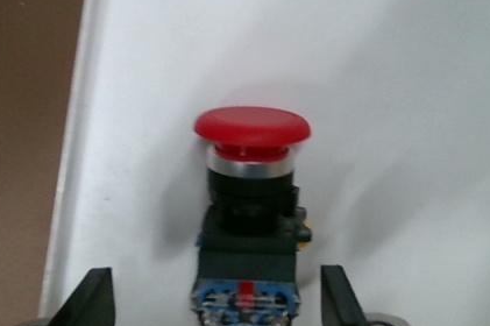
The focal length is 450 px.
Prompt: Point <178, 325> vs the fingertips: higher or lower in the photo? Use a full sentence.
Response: In the photo, point <178, 325> appears lower than the fingertips.

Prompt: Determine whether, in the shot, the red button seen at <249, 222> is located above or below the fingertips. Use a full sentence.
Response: The red button seen at <249, 222> appears above the fingertips in the shot.

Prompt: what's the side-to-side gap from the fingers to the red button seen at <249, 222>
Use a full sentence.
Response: Lining my fingers up with the red button seen at <249, 222> takes a sideways move of 0.012 m right.

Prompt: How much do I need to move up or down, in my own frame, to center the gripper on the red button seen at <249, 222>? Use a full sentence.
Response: In the wrist view, the vertical jog that puts the tool tip in line with the red button seen at <249, 222> is 0.028 m up.

